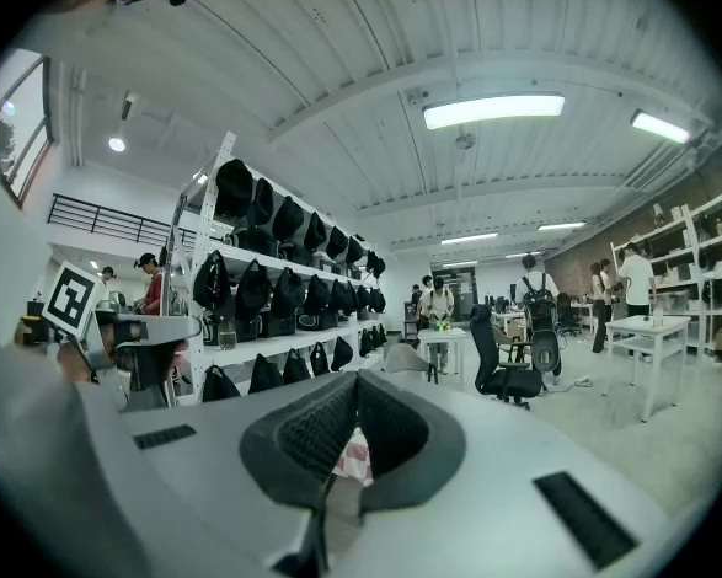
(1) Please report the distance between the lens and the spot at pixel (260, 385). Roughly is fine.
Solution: About 65 centimetres
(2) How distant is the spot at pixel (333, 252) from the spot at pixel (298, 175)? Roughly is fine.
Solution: About 150 centimetres
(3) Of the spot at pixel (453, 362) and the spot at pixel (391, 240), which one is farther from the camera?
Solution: The spot at pixel (391, 240)
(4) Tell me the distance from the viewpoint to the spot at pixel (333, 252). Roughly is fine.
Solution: About 133 centimetres
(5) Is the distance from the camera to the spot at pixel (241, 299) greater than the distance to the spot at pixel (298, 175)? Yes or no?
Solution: No
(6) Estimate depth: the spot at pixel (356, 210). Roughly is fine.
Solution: About 308 centimetres
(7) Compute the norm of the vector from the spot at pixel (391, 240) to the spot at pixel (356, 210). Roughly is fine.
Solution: About 179 centimetres
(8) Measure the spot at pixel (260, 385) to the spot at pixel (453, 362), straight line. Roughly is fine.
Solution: About 345 centimetres
